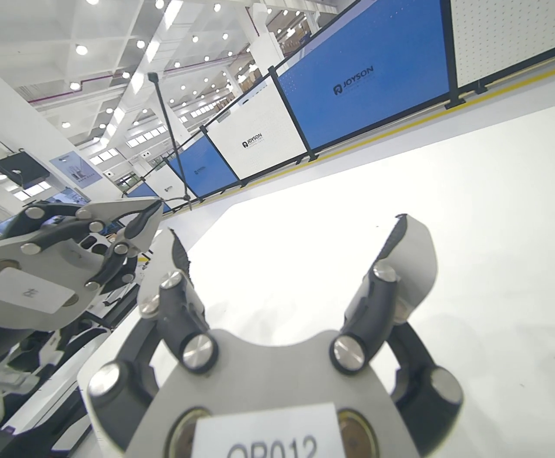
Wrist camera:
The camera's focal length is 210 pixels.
Input: Find the depth of the point at <106, 311>. (in metres) Round it.
Output: about 2.2 m
Input: Find the depth of the point at <64, 77>. (in metres) Round it.
Output: about 3.9 m
Input: Find the depth of the point at <292, 150>. (in metres) Round it.
Output: about 2.5 m
Input: Find the depth of the point at <422, 33>. (in metres) Round it.
Output: about 1.5 m
Input: Find the depth of the point at <289, 118>. (in metres) Round it.
Output: about 2.3 m
Input: how much farther is the point at <69, 242> compared to the point at <418, 413>
(in metres) Round it.
Output: about 0.1 m
Input: distance from the point at <106, 311> to the point at <418, 413>? (in metres) Round it.
Output: about 3.1 m
Input: For the log: distance between the point at <289, 118> and the point at <422, 33>? (in metres) Round it.
Output: about 1.3 m
